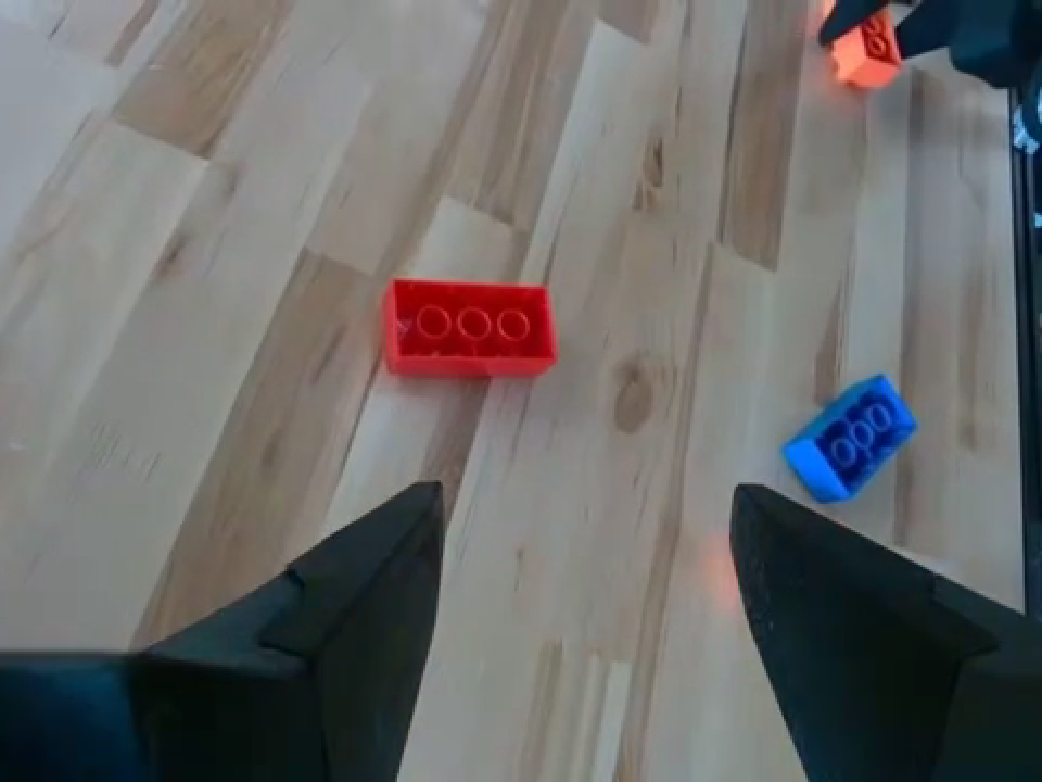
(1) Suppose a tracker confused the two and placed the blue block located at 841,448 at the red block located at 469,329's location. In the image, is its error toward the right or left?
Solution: Left.
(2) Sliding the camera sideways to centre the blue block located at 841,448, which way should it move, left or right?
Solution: Right.
